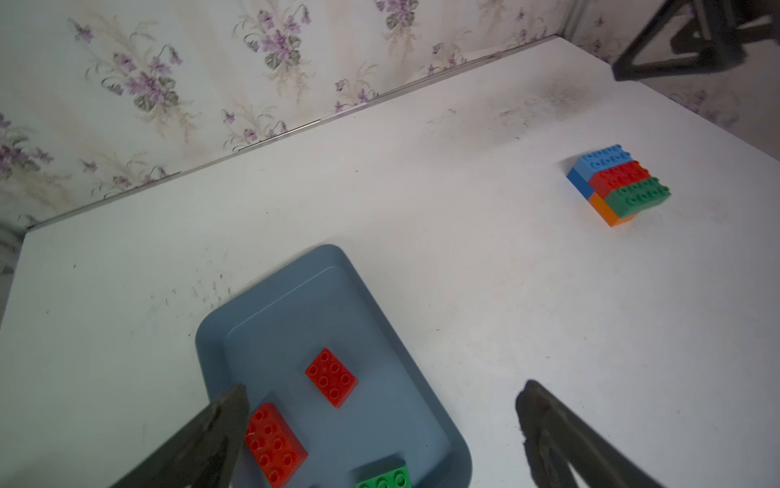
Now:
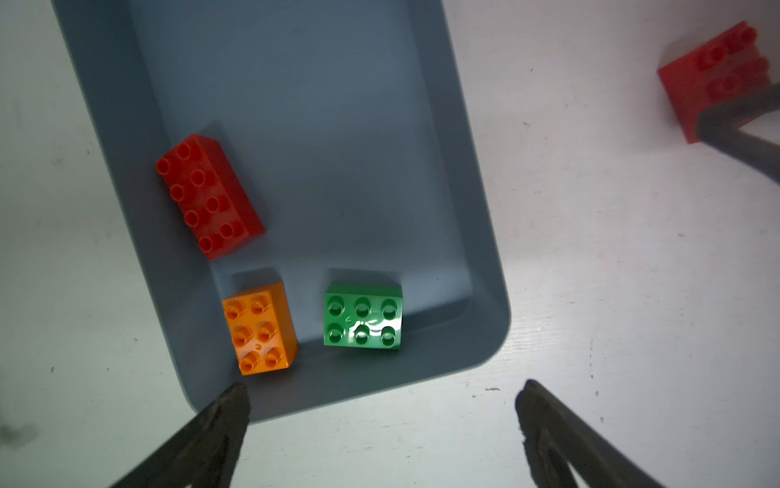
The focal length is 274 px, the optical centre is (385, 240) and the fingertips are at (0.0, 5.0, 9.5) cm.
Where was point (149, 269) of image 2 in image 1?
out of view
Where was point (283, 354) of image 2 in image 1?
out of view
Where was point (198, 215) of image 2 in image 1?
[268, 456]
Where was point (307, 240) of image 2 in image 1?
[337, 450]
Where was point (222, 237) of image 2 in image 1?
[283, 467]
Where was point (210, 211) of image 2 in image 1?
[275, 450]
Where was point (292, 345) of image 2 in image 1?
out of view
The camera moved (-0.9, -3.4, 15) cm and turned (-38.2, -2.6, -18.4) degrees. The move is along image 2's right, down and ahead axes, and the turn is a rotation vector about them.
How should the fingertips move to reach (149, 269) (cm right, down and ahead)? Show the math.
In image 1: out of view, so can't triangulate
Depth ≈ 15.5 cm
Right of the camera = (x − centre x) × depth / focal length = (149 − 385) × 15.5 / 274 = -13.4 cm
Down from the camera = (y − centre y) × depth / focal length = (269 − 240) × 15.5 / 274 = 1.6 cm
From the fingertips = (right, down, depth) − fingertips = (-13.4, 1.6, 15.5) − (0.0, 5.0, 9.5) = (-13.4, -3.4, 6.0) cm
Would the fingertips close on that exact spot? no
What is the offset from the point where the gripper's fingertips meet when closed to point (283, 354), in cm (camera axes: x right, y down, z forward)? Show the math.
In image 1: out of view, so can't triangulate
Depth ≈ 17.1 cm
Right of the camera ≈ -6.4 cm
Down from the camera ≈ 6.7 cm
From the fingertips = (right, down, depth) − fingertips = (-6.4, 6.7, 17.1) − (0.0, 5.0, 9.5) = (-6.4, 1.7, 7.6) cm
Would the fingertips close on that exact spot? no
